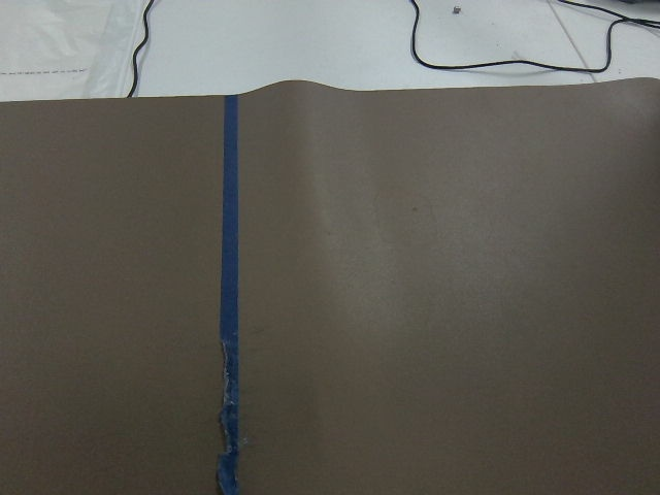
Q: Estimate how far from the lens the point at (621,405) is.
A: 25.6 centimeters.
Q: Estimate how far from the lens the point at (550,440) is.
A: 24.5 centimeters.
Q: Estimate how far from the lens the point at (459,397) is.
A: 25.5 centimeters.
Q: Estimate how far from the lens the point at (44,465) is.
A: 22.8 centimeters.
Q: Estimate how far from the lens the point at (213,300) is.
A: 27.7 centimeters.
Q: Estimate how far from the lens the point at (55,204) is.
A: 30.7 centimeters.
